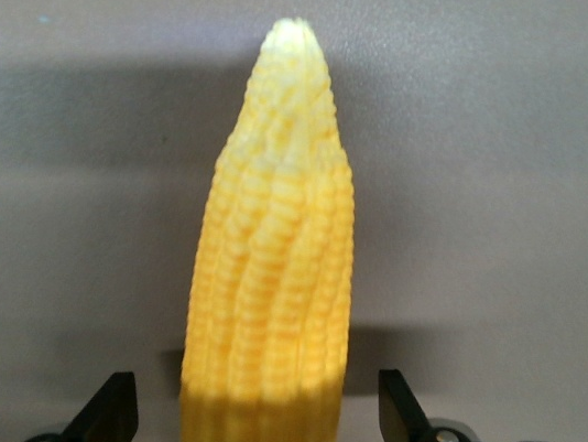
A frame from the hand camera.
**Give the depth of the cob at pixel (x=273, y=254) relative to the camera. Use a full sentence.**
The cob at pixel (x=273, y=254) appears at a camera distance of 108 millimetres.

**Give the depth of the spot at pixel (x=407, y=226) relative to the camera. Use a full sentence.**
The spot at pixel (x=407, y=226) appears at a camera distance of 148 millimetres.

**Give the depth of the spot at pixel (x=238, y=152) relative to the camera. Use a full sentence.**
The spot at pixel (x=238, y=152) appears at a camera distance of 111 millimetres.

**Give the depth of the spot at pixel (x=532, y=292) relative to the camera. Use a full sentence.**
The spot at pixel (x=532, y=292) appears at a camera distance of 156 millimetres.

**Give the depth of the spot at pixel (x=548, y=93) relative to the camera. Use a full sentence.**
The spot at pixel (x=548, y=93) appears at a camera distance of 136 millimetres.

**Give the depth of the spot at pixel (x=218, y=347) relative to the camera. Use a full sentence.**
The spot at pixel (x=218, y=347) appears at a camera distance of 115 millimetres.

